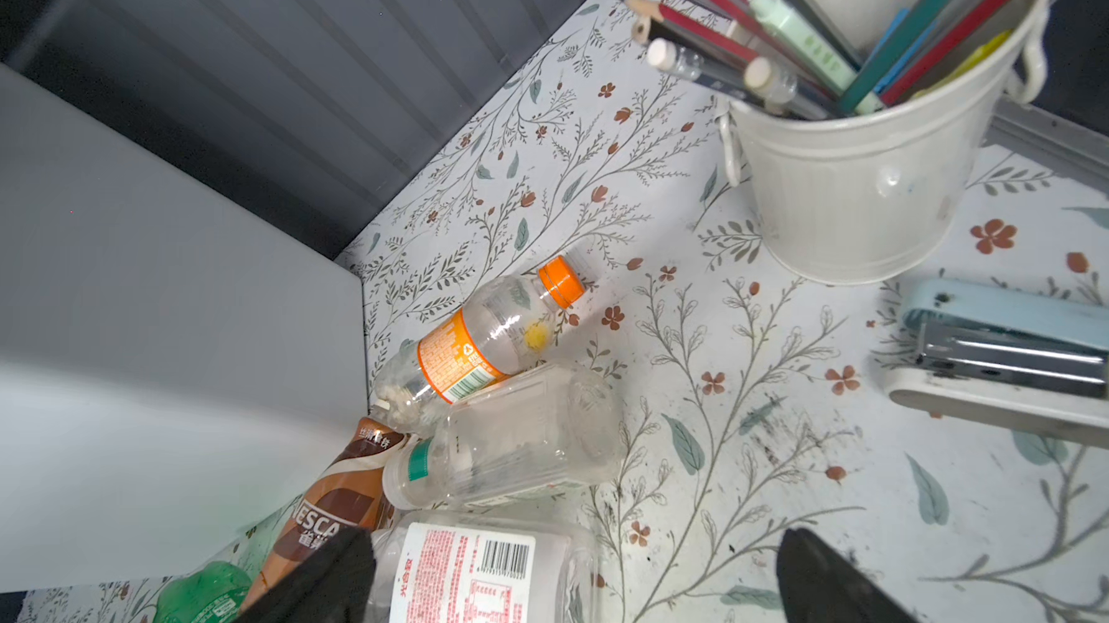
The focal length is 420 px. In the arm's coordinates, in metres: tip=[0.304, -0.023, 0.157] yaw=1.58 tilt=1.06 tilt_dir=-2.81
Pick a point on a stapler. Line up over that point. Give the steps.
Stapler: pixel (1047, 368)
Going straight down, the gripper lands at: (715, 555)
Gap right in the image ≈ 0.138 m
Gap up in the image ≈ 0.056 m
Image right, in the arm's axes = (cos(yaw), sin(yaw)) = (cos(1.58), sin(1.58)) = (-0.009, 1.000)
Image up, in the arm's axes = (-sin(yaw), cos(yaw)) = (-1.000, -0.009)
Move = gap right * image right + gap up * image up = 0.138 * (-0.009, 1.000) + 0.056 * (-1.000, -0.009) = (-0.057, 0.137) m
Goal = tip + move = (0.304, -0.023) + (-0.057, 0.137) = (0.247, 0.114) m
Length of the move = sqrt((-0.057)^2 + 0.137^2) = 0.148 m
Lined up before the move (within 0.02 m)? 0.148 >= 0.02, so no
